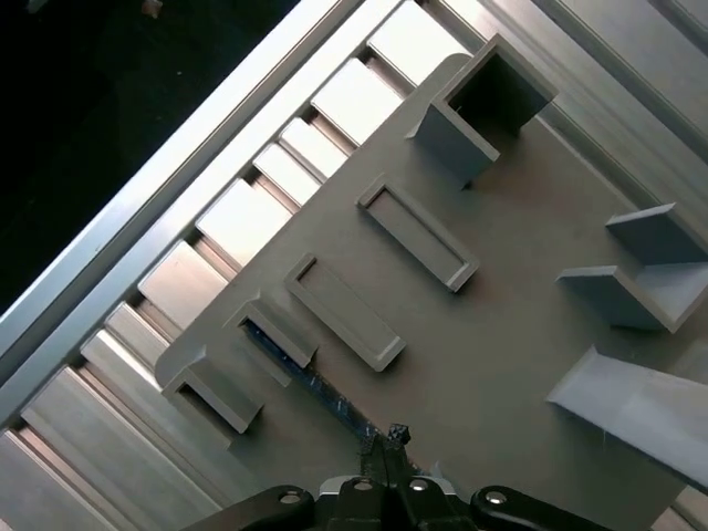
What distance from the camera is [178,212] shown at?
203 mm

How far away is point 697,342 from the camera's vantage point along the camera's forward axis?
20.2 centimetres

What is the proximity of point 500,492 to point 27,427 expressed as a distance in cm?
21.1

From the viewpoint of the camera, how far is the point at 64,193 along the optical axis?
946 mm

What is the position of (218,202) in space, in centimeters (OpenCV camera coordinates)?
(-6.2, -3.2, 20.4)

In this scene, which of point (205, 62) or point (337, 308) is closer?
point (337, 308)

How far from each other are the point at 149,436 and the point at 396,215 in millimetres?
151

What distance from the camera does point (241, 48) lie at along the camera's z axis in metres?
0.959

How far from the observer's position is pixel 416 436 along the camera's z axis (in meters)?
0.198

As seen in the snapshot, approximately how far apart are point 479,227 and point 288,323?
97mm

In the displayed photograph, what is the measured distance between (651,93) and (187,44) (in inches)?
39.26

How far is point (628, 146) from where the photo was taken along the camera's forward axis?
0.209 metres

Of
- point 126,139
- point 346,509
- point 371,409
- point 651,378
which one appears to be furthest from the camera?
point 126,139

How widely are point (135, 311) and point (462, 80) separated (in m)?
0.174

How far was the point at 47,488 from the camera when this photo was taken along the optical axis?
199mm

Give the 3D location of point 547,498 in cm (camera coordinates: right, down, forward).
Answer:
(9.0, 10.5, 20.0)

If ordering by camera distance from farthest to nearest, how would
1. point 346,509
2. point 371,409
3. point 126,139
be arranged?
point 126,139, point 371,409, point 346,509

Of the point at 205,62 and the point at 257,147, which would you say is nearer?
the point at 257,147

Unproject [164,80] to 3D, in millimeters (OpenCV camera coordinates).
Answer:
(-413, -420, 956)

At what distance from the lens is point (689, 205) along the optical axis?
0.686 ft

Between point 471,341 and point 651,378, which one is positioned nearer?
point 651,378

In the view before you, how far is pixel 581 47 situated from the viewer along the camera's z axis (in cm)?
20.9

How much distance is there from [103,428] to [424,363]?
0.151 m
